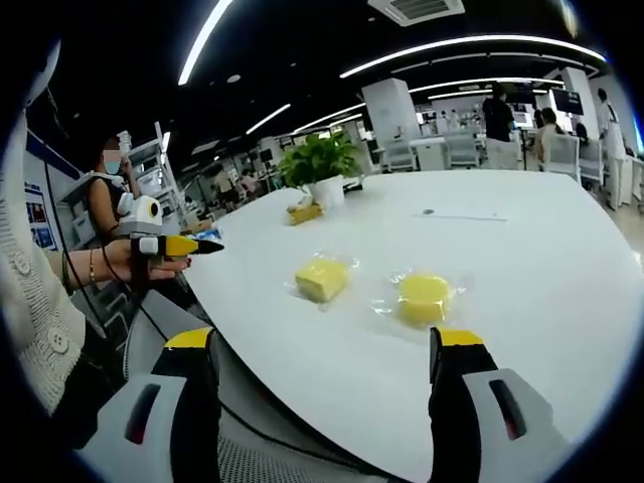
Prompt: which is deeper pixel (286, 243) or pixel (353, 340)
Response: pixel (286, 243)

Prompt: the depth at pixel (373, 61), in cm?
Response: 287.2 cm

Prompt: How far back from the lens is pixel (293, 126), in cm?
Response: 535.3 cm

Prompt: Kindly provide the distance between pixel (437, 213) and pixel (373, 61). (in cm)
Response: 402.2 cm

